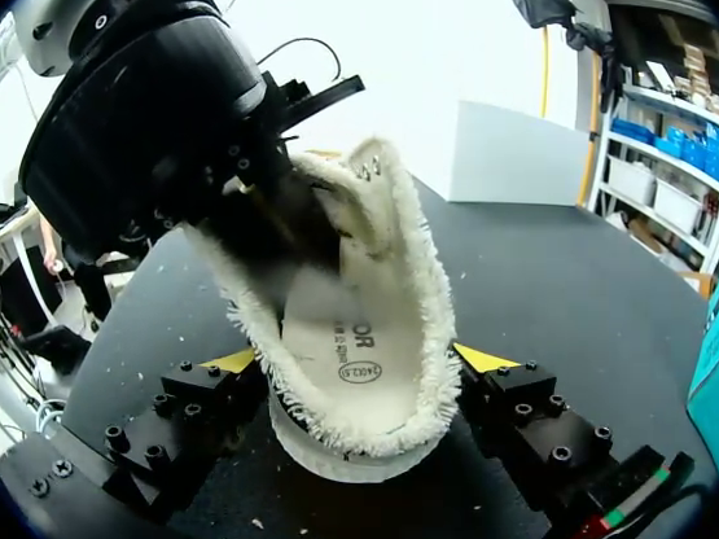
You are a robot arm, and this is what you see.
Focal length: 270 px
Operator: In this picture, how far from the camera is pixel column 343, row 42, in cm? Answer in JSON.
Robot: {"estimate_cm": 109.1}
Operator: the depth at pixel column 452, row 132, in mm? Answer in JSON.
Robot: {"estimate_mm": 305}
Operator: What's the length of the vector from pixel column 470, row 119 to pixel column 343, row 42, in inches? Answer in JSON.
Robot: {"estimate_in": 51.8}
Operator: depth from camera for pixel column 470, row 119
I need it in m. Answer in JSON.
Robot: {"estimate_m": 0.289}
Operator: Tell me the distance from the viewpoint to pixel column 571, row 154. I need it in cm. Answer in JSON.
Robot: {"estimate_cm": 32.9}
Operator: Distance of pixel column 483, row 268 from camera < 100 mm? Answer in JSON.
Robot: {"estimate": false}
